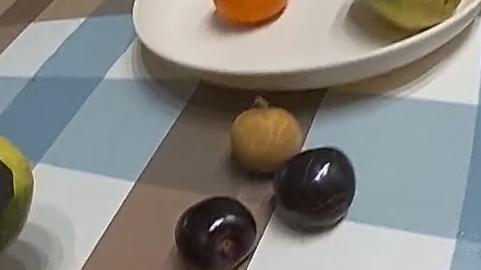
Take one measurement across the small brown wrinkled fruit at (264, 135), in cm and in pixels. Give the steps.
True span ≈ 2.7 cm
Opposite edges: (237, 161), (290, 113)
Span in the image = √((290 − 237)² + (161 − 113)²) = 72 px
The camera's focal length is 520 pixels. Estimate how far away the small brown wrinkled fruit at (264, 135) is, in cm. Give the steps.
Distance from the camera = focal length × true span / span in the image = 520 × 2.7 / 72 = 19.5 cm
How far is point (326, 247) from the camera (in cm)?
17.5
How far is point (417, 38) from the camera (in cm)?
18.7
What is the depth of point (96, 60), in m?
0.32
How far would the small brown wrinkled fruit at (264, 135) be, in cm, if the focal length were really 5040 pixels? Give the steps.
Distance from the camera = focal length × true span / span in the image = 5040 × 2.7 / 72 = 189.0 cm
